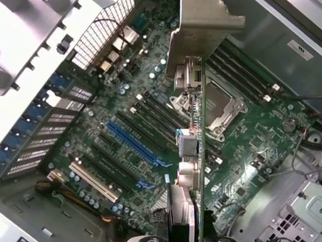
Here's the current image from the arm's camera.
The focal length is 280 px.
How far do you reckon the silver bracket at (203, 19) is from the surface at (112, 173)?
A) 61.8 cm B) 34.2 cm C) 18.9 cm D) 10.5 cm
B) 34.2 cm
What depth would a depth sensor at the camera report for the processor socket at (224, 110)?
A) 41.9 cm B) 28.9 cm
A) 41.9 cm
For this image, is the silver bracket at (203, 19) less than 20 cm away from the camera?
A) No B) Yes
B) Yes
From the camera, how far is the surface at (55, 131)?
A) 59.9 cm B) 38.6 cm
B) 38.6 cm
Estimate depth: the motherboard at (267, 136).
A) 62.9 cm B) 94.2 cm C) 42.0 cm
C) 42.0 cm
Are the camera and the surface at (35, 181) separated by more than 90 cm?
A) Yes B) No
B) No
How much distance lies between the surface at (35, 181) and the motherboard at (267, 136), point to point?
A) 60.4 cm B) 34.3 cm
B) 34.3 cm
